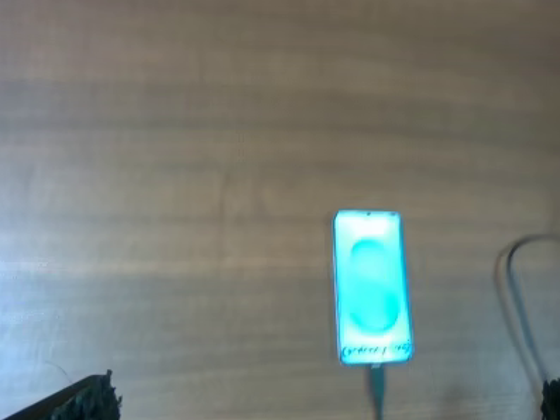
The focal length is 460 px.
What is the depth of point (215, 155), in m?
0.447
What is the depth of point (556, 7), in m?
0.630
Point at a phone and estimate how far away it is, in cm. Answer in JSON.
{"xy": [374, 331], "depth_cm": 43.2}
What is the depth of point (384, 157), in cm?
49.4
